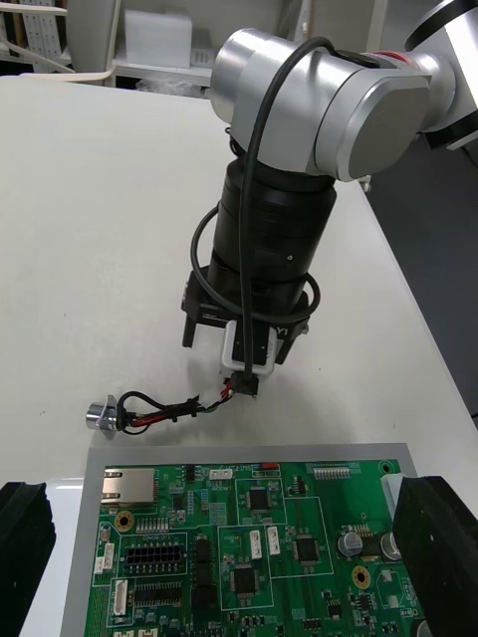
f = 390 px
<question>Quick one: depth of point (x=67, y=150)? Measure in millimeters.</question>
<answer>652</answer>
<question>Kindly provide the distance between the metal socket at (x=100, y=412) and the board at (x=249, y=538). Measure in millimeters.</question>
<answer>218</answer>
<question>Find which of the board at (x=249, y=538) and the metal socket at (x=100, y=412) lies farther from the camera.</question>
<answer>metal socket</answer>
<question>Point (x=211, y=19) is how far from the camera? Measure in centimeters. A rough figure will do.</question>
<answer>228</answer>
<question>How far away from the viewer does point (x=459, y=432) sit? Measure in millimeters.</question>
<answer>433</answer>
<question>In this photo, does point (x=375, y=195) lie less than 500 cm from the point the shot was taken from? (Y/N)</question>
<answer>Y.</answer>
